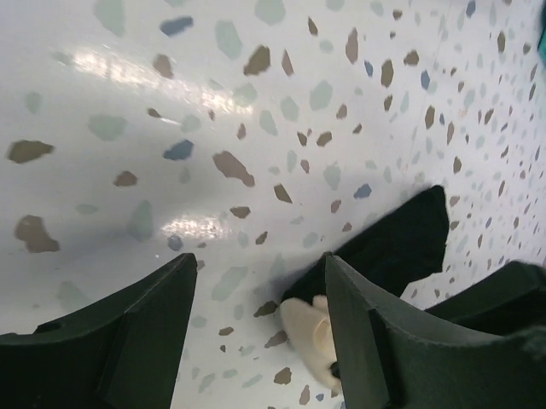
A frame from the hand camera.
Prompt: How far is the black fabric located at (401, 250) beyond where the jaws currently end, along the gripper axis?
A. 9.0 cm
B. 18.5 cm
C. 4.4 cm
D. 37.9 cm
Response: A.

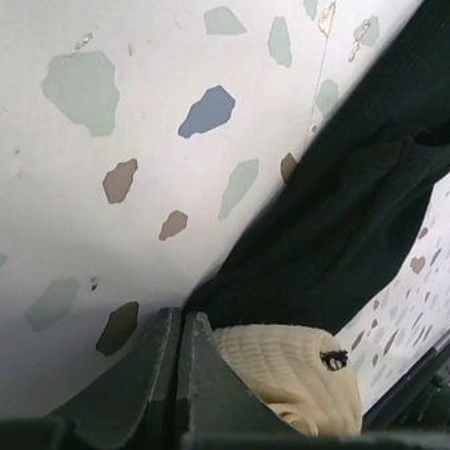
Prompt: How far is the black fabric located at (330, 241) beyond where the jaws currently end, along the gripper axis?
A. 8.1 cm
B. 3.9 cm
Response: B.

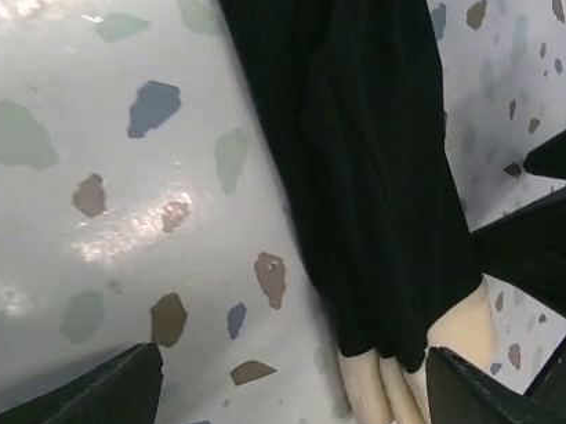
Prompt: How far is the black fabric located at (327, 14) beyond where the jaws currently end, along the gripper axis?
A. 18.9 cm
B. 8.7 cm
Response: B.

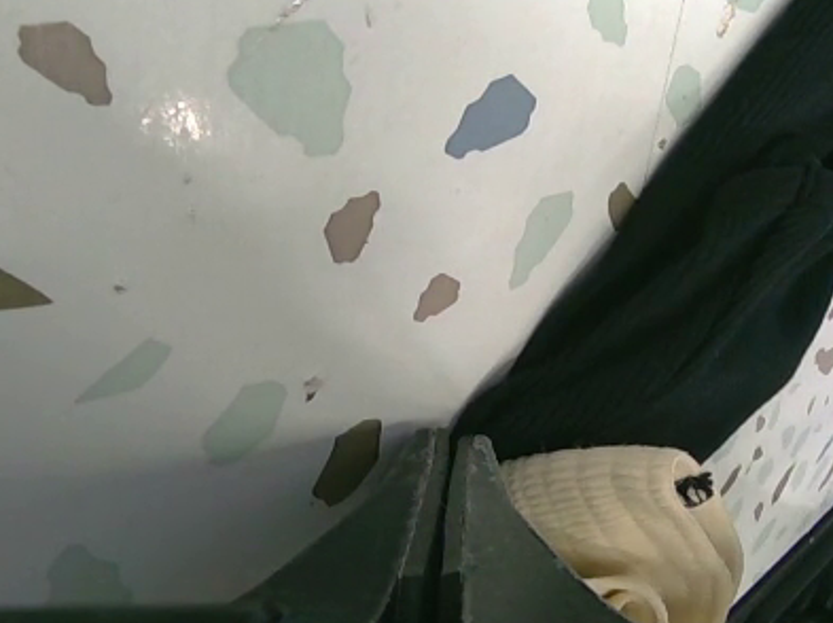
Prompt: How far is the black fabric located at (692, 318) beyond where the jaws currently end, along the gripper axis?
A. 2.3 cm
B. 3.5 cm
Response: B.

